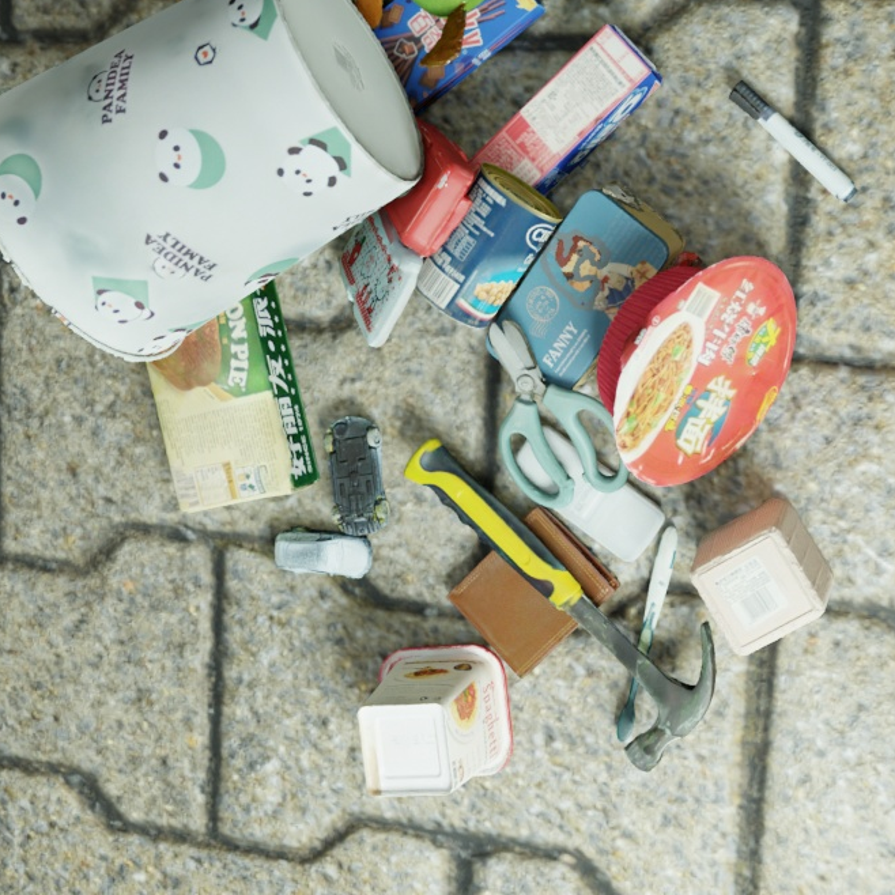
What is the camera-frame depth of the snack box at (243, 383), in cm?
110.6
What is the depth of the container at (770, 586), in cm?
98.5
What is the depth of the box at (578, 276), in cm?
101.1
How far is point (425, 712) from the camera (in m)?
0.996
